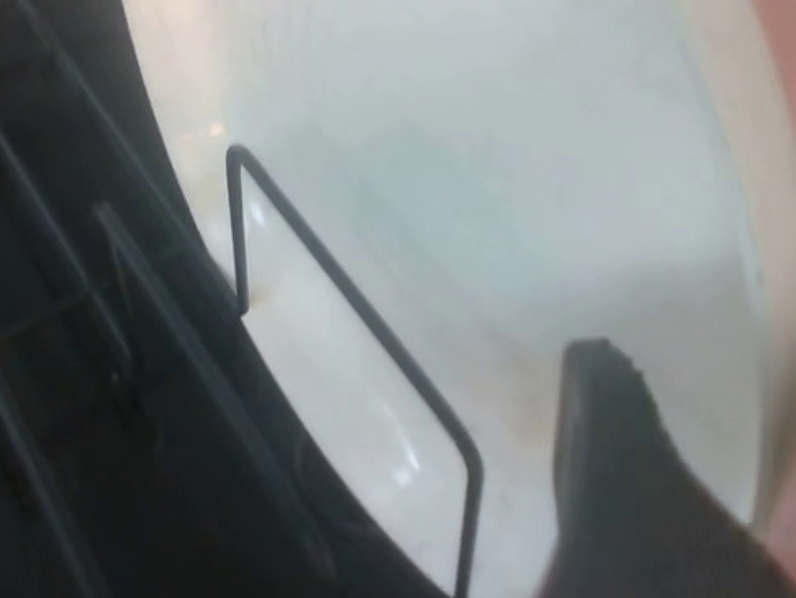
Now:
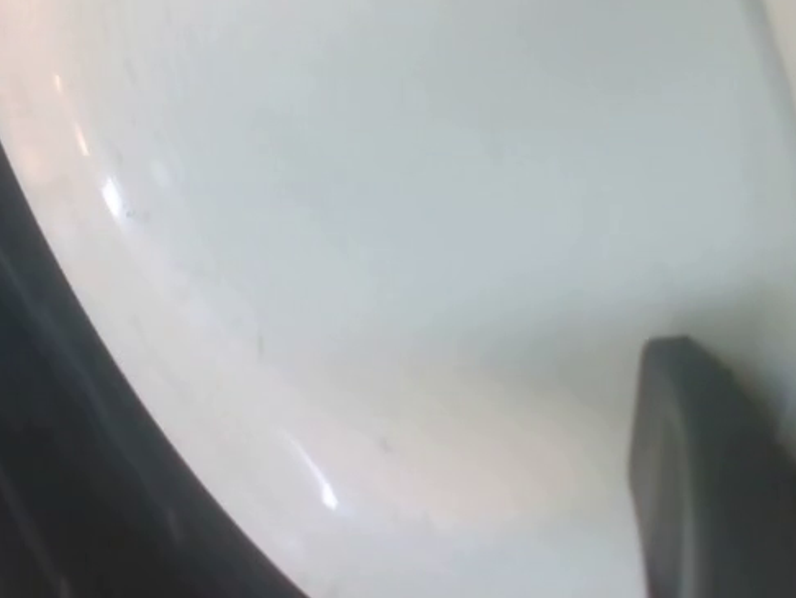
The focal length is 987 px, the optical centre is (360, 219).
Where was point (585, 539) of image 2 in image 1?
out of view
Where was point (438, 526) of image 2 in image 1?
out of view
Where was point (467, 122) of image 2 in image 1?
out of view
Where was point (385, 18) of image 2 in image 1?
out of view
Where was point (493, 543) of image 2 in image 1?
out of view
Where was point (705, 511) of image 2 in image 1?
on the gripper
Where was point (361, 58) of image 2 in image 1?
out of view
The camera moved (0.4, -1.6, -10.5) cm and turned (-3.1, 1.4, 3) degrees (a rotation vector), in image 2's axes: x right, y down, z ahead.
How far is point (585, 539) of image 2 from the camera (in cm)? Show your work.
Match in image 1: out of view, so can't triangulate
Estimated depth ~ 15.3 cm
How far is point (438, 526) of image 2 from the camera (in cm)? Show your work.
Match in image 1: out of view, so can't triangulate
Estimated depth ~ 17.9 cm
